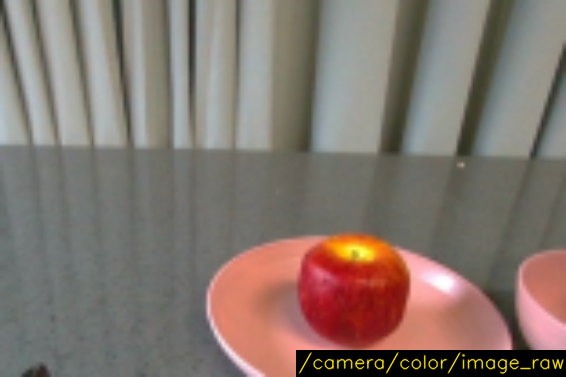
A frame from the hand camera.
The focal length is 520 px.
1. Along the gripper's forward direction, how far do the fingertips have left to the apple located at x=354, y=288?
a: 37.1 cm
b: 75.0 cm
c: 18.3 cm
c
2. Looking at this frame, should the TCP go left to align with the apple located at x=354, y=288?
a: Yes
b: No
b
